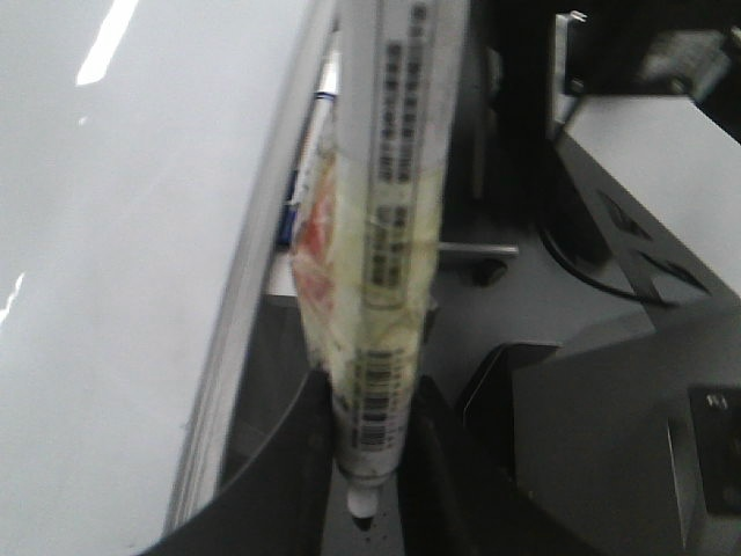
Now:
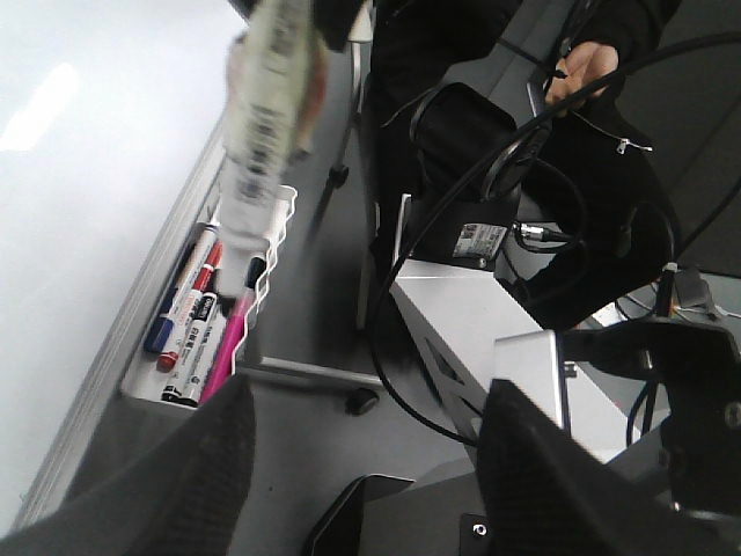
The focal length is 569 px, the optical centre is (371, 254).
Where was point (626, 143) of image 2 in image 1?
out of view
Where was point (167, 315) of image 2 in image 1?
[291, 202]
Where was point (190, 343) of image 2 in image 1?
hidden
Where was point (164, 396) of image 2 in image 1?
hidden
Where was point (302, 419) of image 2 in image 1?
[430, 296]
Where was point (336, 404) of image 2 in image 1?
[462, 278]
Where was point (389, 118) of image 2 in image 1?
out of view
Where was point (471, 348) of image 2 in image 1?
[666, 195]
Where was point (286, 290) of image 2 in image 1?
hidden
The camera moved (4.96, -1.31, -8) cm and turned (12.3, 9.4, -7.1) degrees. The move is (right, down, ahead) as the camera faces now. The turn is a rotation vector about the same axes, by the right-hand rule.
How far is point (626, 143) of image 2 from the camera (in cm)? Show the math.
In image 1: out of view, so can't triangulate
Estimated depth ~ 98.3 cm
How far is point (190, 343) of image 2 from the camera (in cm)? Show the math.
In image 1: hidden, so can't triangulate
Estimated depth ~ 51.0 cm
